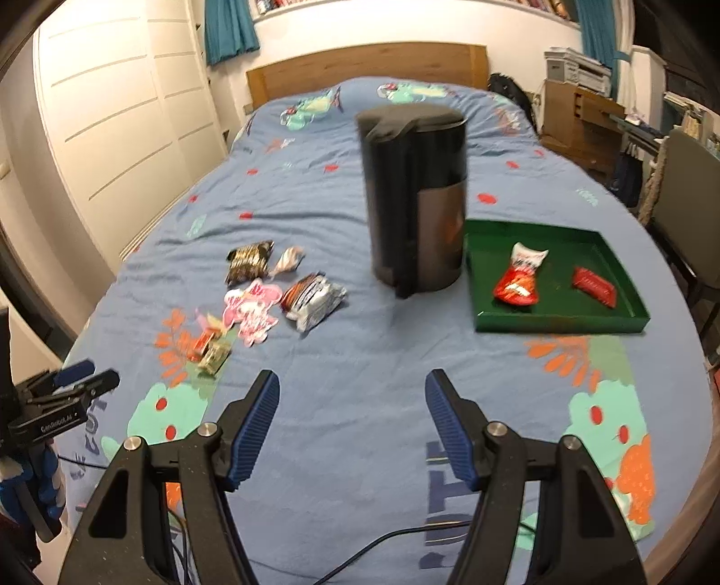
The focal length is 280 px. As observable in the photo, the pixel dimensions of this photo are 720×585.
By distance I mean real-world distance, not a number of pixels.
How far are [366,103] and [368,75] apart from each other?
1.946 ft

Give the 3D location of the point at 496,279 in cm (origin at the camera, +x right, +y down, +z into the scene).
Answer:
(21.2, -3.3, 36.8)

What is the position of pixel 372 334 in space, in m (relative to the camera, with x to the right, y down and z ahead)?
(0.025, 0.039, 0.337)

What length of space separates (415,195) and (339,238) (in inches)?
8.64

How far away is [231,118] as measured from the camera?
62.88 inches

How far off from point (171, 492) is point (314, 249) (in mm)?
430

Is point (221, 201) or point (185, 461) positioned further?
point (221, 201)

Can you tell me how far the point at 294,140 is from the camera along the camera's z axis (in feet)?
3.65

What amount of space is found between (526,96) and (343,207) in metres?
1.40

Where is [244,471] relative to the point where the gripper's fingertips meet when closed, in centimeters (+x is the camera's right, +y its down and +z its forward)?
(-3.4, 1.5, -6.2)

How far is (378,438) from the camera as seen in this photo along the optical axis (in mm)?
250

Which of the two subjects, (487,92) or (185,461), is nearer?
(185,461)

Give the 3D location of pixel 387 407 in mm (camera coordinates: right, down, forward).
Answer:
(36, 109, 271)

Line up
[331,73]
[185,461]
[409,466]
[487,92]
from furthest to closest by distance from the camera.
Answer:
[331,73], [487,92], [409,466], [185,461]

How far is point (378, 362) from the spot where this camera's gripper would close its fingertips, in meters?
0.18

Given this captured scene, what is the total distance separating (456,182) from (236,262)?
14.17 inches

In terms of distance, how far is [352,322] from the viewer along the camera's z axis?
354 millimetres

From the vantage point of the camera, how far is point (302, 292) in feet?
1.20

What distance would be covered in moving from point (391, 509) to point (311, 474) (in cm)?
8.5

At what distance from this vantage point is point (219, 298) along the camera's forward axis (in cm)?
42.8

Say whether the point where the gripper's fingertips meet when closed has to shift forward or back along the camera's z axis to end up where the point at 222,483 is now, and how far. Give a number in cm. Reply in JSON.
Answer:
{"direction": "back", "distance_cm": 7.1}

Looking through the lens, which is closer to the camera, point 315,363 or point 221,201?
point 315,363

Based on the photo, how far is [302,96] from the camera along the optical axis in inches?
46.75

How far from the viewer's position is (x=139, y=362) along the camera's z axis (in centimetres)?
36.3

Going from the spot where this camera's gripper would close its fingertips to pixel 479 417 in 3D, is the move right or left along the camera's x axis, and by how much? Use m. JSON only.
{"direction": "right", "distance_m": 0.041}

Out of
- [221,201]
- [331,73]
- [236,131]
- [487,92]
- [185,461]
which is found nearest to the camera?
[185,461]

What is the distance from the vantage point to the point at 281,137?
1.15 meters
